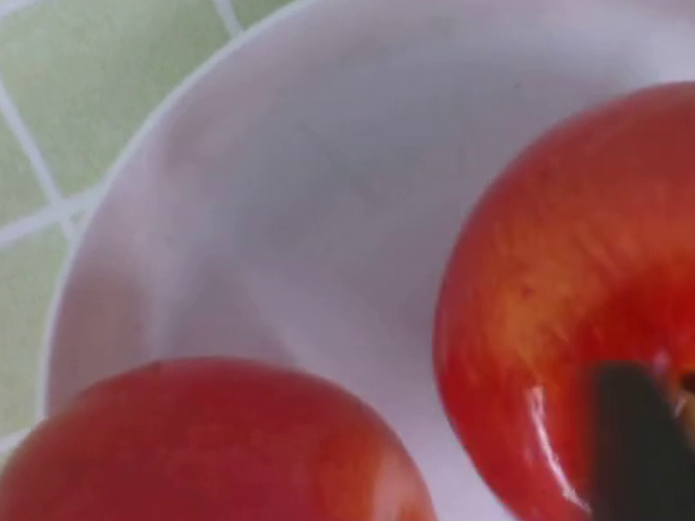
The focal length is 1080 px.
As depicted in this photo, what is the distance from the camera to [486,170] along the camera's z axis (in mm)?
223

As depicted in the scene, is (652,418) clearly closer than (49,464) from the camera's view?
Yes

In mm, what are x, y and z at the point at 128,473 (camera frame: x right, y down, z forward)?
(-33, 32, 167)

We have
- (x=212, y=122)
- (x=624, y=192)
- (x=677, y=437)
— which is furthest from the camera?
(x=212, y=122)

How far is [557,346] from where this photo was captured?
0.155 meters

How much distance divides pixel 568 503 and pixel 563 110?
3.52 inches

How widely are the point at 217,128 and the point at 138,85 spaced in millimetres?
20

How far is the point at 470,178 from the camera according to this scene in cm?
22.4

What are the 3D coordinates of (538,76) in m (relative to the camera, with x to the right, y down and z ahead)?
(0.039, -0.037, 0.217)

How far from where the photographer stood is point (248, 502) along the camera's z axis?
0.164 m

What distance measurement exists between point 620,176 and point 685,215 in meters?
0.011

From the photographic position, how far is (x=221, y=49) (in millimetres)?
210

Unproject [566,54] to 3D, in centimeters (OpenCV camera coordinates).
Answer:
(4.4, -4.1, 21.4)

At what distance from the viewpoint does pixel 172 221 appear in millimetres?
228

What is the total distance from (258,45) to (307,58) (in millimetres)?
11

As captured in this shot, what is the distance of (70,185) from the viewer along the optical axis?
0.761ft

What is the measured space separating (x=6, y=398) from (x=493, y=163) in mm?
120

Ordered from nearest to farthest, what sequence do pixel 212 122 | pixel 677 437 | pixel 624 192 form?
pixel 677 437
pixel 624 192
pixel 212 122

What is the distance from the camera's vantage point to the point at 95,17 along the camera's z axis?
0.223 meters

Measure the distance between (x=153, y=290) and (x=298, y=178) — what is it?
0.131 ft

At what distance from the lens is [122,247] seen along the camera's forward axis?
227 mm

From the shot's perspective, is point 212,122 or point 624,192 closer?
point 624,192

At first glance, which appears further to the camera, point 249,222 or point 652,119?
point 249,222
